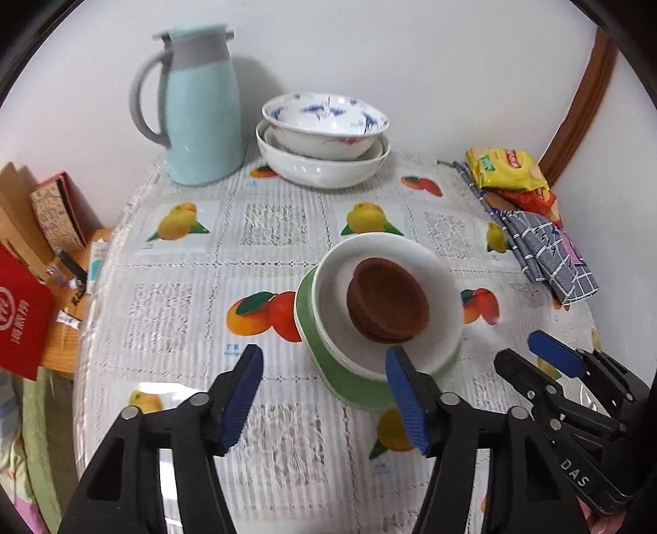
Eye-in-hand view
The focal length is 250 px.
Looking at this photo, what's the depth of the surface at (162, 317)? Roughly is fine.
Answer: about 22 centimetres
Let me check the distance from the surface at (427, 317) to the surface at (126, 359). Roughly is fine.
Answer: about 29 centimetres
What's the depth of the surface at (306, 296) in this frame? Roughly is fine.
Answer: about 21 centimetres
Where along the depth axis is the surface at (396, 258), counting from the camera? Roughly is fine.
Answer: about 21 centimetres
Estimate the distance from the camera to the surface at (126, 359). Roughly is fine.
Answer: about 19 centimetres
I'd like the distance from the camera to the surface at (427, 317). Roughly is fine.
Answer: about 20 centimetres
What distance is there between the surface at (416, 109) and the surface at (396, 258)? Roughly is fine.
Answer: about 38 centimetres
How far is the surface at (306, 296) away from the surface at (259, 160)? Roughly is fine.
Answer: about 28 centimetres
